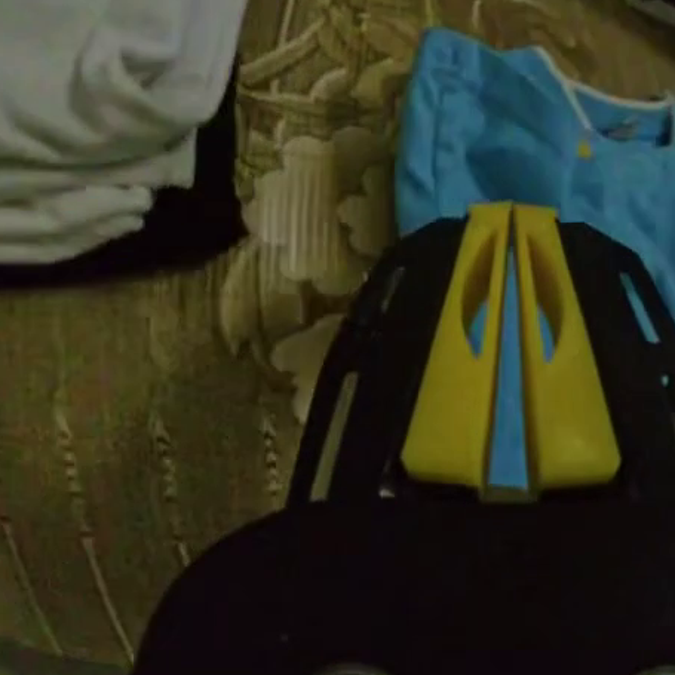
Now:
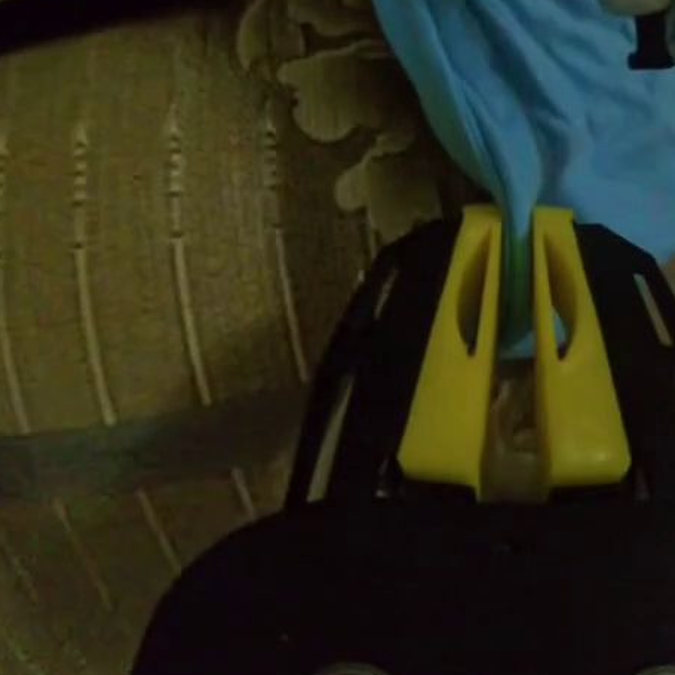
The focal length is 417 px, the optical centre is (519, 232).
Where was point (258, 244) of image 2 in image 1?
hidden
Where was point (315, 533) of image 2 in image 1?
on the gripper
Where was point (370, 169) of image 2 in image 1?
hidden
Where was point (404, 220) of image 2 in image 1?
hidden
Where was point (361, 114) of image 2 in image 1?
hidden
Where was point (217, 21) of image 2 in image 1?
[198, 285]
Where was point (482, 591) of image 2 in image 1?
on the gripper
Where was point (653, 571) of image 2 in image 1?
on the gripper
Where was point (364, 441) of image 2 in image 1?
on the gripper
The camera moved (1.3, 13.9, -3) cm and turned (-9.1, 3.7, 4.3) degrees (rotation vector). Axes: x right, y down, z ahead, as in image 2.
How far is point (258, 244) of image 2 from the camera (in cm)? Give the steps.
In image 1: hidden, so can't triangulate
Depth by eye ≈ 19.9 cm
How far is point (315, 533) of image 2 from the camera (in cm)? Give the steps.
In image 1: it moves with the camera, so can't triangulate
Depth by eye ≈ 4.6 cm
